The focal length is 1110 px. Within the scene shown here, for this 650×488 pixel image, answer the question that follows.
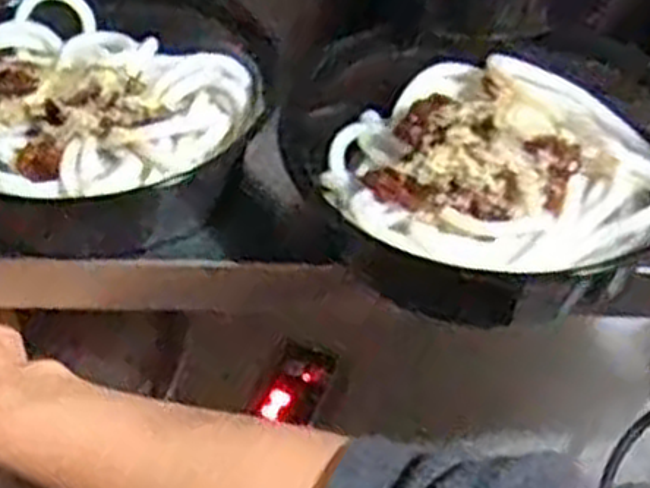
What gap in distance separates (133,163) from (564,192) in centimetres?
17.6

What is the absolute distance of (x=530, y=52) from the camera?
20.10 inches

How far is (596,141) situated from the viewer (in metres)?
0.47

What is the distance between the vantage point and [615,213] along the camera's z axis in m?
0.45

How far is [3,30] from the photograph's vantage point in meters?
0.52

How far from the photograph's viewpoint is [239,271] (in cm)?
48.5

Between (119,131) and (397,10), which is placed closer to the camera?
(119,131)

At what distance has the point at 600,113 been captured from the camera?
1.634 ft

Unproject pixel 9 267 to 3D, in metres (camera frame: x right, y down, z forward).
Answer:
(-0.141, 0.011, 0.485)

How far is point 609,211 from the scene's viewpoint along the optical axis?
0.45 meters

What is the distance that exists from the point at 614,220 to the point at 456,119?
2.88 inches

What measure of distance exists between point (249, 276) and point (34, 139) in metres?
0.11

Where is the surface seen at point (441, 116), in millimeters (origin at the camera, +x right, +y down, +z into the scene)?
(47, -53, 463)

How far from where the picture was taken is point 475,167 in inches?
17.76

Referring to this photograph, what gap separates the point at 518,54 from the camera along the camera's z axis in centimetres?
51.5

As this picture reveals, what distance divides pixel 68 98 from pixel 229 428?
160 mm

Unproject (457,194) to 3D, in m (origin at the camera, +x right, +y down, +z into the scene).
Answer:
(0.052, -0.020, 0.450)

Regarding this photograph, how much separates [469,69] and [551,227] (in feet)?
0.35

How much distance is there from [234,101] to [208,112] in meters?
0.01

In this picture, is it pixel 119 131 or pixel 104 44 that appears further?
pixel 104 44
